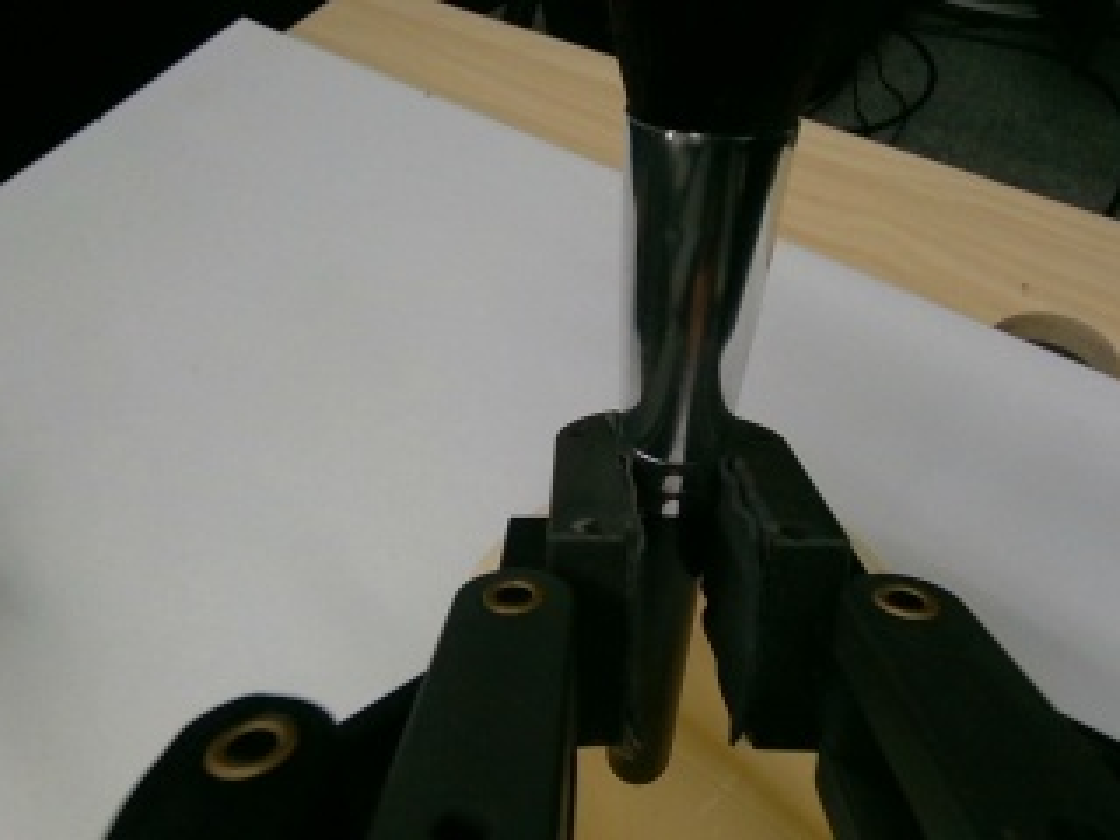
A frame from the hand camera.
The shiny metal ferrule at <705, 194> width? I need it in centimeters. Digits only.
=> 1.3
